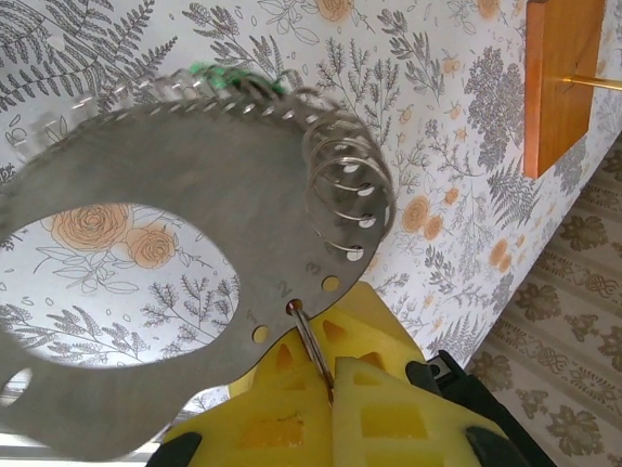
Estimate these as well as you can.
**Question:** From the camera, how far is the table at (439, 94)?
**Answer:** 37 centimetres.

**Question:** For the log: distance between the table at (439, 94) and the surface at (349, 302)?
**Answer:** 32 centimetres.

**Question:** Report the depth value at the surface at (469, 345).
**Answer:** 64 centimetres.

